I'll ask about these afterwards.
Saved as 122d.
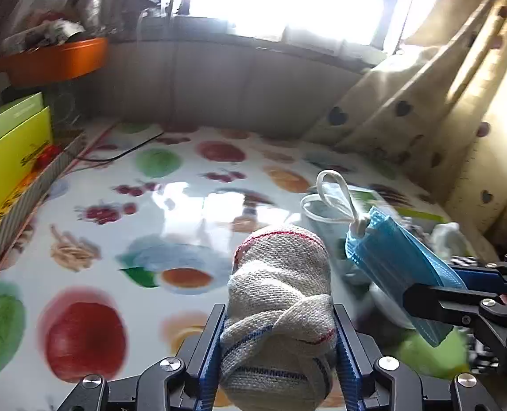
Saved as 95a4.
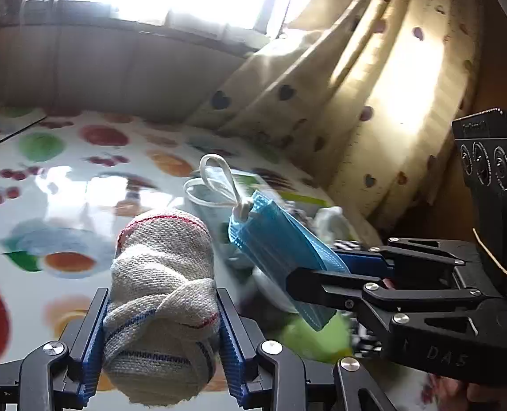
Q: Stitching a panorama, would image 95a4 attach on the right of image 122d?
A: Yes
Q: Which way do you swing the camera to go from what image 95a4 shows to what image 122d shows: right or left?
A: Left
